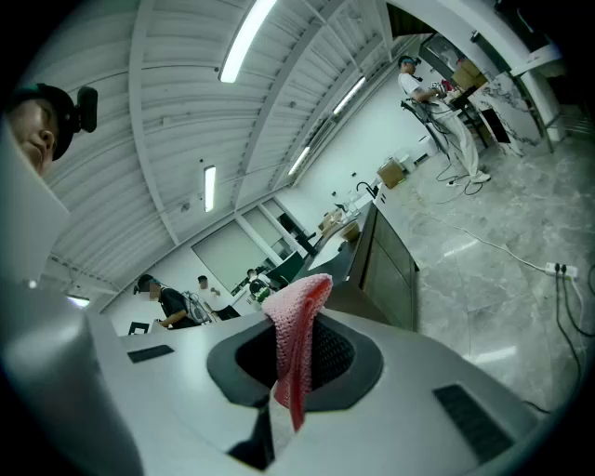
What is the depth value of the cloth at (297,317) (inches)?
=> Roughly 3.1 inches.
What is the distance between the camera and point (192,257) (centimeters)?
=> Roughly 311.4 centimeters.
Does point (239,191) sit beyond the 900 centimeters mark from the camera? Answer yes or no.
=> No.
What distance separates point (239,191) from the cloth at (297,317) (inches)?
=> Roughly 156.4 inches.
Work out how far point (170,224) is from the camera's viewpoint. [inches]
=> Roughly 85.3 inches.
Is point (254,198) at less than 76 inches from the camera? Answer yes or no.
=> No.
